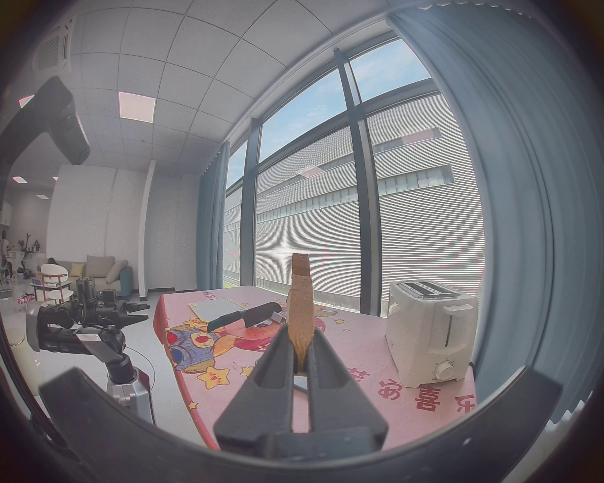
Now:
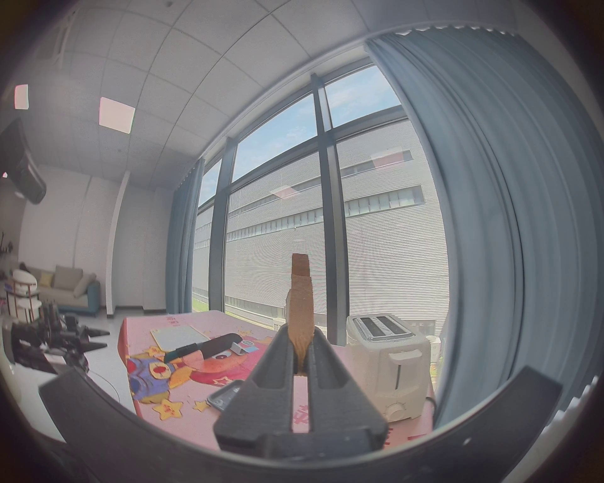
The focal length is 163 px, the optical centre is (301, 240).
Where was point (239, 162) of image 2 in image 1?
[265, 142]
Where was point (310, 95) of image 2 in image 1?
[335, 71]
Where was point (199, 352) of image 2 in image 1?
[241, 320]
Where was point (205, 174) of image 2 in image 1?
[231, 157]
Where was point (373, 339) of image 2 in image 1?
[423, 297]
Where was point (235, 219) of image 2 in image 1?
[263, 200]
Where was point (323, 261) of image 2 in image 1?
[355, 240]
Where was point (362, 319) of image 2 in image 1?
[407, 283]
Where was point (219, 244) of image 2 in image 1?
[249, 224]
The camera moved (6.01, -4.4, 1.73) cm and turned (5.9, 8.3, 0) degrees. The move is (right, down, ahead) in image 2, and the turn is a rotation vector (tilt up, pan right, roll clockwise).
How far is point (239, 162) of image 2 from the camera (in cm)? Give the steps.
In image 1: (265, 142)
Lens distortion: too large to triangulate
Depth ≈ 196.0 cm
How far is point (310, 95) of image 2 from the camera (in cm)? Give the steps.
In image 1: (335, 71)
Lens distortion: too large to triangulate
Depth ≈ 133.9 cm
